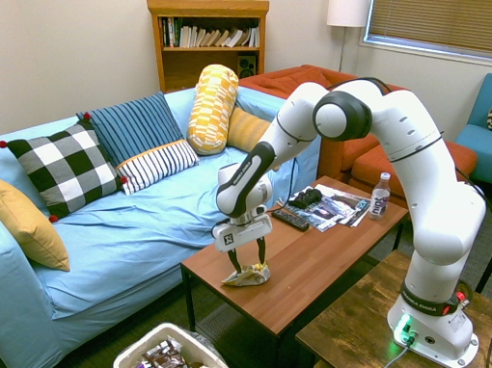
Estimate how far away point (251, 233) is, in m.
1.22
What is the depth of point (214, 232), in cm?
116.8
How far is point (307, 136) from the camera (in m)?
0.91
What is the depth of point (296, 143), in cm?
91.8
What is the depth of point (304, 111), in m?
0.86
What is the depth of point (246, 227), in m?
1.21
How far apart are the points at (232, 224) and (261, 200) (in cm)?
14.7
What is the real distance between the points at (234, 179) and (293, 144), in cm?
18.3
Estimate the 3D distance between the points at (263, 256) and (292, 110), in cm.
54.1
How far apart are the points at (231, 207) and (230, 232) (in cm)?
17.3
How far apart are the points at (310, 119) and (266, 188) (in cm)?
27.4
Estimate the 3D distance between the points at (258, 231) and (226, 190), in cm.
25.4
